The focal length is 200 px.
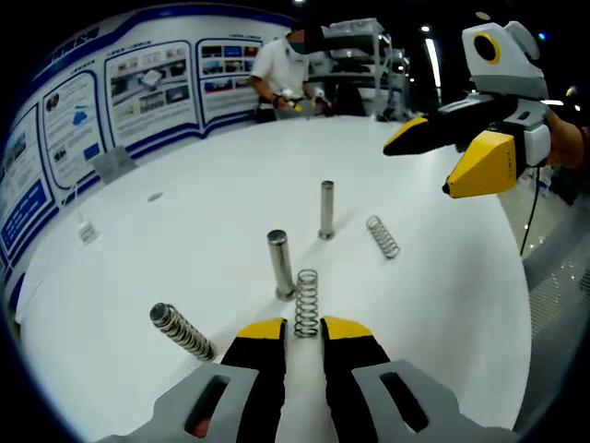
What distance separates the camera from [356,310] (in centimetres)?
13.0

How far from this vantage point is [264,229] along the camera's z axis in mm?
215

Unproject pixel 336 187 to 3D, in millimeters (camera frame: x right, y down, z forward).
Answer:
(57, -58, 290)

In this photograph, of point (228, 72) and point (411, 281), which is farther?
point (228, 72)

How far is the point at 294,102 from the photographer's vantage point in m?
1.172

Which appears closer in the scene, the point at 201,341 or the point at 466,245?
the point at 201,341

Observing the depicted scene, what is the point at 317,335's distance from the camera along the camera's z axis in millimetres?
116

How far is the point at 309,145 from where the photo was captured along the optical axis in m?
0.527

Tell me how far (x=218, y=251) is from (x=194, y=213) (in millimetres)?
103

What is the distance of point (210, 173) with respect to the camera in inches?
15.46

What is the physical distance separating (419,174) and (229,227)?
36.4 cm

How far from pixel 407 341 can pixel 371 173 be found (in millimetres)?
299

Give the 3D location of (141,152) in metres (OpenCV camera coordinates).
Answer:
(-1.569, -0.728, 1.368)

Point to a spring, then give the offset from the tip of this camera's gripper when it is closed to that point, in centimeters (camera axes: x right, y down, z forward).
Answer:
[306, 303], offset (0.2, -0.2, 2.0)

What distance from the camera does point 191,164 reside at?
485 mm

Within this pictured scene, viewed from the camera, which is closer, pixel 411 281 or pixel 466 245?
pixel 411 281

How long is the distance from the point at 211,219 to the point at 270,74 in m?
1.341

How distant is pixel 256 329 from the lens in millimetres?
86
